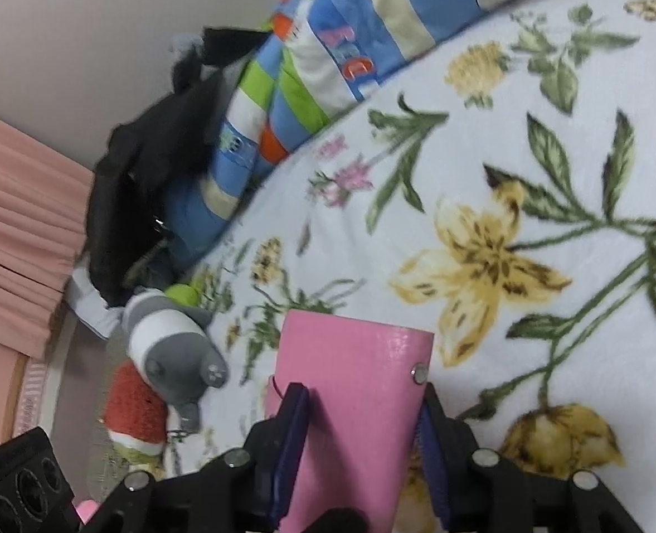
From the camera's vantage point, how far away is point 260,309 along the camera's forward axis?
416 mm

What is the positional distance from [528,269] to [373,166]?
0.740 feet

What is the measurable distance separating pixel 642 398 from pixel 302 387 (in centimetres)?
15.7

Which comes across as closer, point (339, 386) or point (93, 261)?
point (339, 386)

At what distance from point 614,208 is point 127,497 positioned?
0.824ft

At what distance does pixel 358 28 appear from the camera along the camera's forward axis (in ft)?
1.300

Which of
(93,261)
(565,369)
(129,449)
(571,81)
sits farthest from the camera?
(93,261)

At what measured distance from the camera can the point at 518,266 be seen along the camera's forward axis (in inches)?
7.42

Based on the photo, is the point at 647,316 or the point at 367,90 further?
the point at 367,90

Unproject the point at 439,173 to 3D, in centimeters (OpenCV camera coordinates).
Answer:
(9.4, -8.2, 27.9)

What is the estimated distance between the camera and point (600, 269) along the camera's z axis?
14.4 centimetres

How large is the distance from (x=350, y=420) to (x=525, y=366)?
0.372 feet

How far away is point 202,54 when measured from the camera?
0.584 metres

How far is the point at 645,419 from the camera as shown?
0.093 m

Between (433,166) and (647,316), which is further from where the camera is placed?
(433,166)

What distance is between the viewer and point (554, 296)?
16.1 cm

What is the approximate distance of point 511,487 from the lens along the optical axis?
0.056m

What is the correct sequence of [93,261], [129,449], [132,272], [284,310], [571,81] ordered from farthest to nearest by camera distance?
[132,272] → [93,261] → [129,449] → [284,310] → [571,81]

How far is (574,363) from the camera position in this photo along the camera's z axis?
13.6cm

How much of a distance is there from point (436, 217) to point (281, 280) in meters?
0.211

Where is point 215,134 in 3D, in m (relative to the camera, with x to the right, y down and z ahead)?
(-0.200, -0.235, 0.552)

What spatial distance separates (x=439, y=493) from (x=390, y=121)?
1.280 feet

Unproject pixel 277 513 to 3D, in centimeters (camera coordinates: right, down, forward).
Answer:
(-1.3, 5.4, 6.1)
